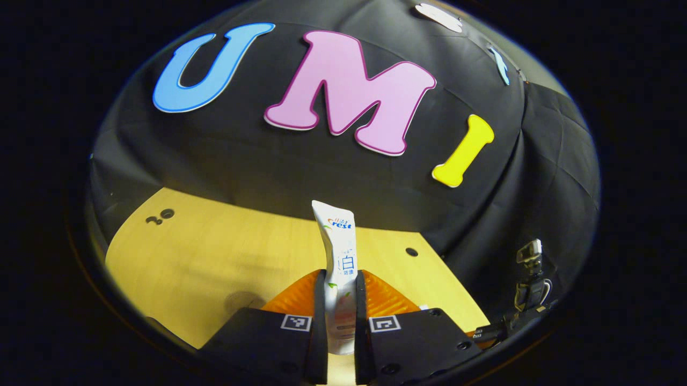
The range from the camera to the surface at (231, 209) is 472 millimeters.
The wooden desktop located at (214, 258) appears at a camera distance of 294 millimeters.
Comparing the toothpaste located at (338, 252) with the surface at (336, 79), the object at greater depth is the surface at (336, 79).
